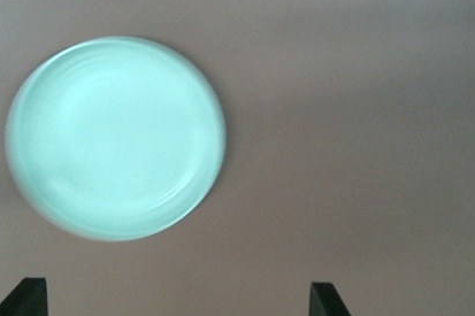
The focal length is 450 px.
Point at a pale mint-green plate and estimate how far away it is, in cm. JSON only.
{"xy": [117, 133], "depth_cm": 44.3}
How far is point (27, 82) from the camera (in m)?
0.398
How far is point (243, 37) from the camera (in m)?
0.434
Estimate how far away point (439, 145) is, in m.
0.488
